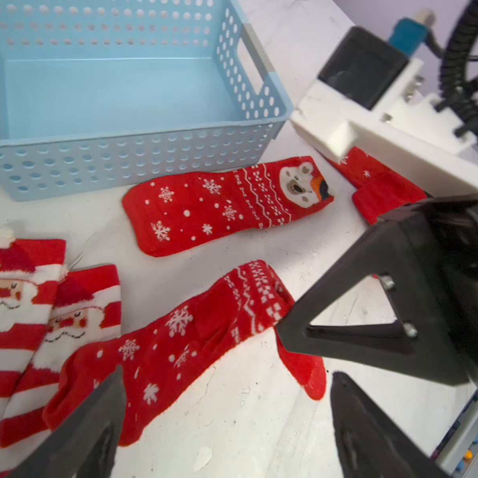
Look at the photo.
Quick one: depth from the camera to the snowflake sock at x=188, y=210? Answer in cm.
The snowflake sock at x=188, y=210 is at a depth of 29.3 cm.
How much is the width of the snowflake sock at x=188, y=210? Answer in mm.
The snowflake sock at x=188, y=210 is roughly 71 mm across.
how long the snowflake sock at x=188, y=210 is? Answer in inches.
Measured along its longest side, the snowflake sock at x=188, y=210 is about 9.3 in.
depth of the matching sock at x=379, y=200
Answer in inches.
The camera is separated from the matching sock at x=379, y=200 by 14.2 in.
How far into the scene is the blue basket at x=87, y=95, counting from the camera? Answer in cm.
The estimated depth of the blue basket at x=87, y=95 from the camera is 32.7 cm.
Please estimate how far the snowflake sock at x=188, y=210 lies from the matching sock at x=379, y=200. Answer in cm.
The snowflake sock at x=188, y=210 and the matching sock at x=379, y=200 are 25.5 cm apart.
